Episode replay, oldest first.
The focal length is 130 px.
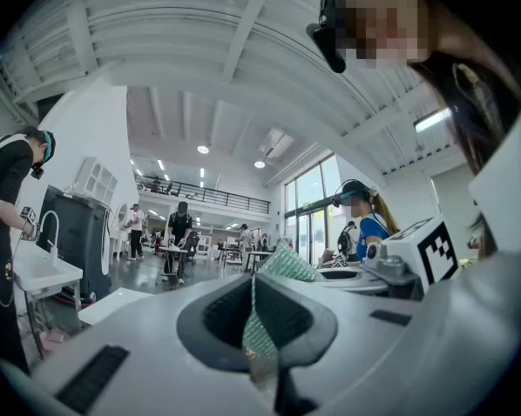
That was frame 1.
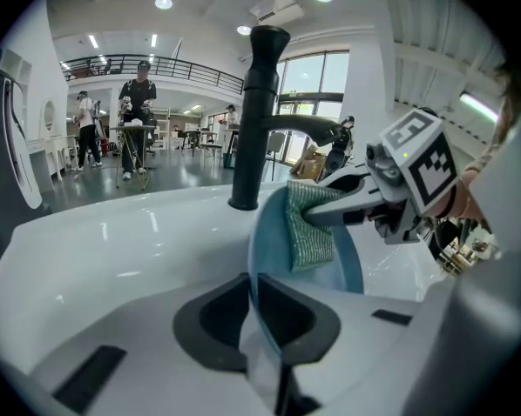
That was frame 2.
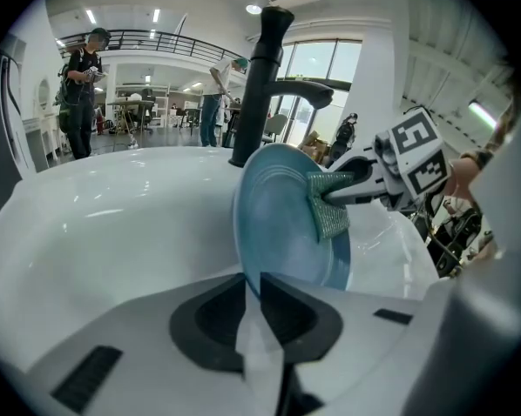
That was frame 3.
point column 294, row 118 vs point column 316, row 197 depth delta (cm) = 348
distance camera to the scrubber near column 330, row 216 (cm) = 21
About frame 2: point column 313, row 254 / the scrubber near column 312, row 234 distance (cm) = 3
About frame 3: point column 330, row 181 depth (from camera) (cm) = 20
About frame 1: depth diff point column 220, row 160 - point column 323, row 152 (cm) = 220
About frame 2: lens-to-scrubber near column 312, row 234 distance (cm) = 17
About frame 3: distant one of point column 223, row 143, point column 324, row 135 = point column 324, row 135
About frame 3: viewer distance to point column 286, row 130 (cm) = 400
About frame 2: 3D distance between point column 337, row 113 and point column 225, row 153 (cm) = 324
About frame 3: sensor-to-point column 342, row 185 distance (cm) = 20
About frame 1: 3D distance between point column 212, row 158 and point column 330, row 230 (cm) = 614
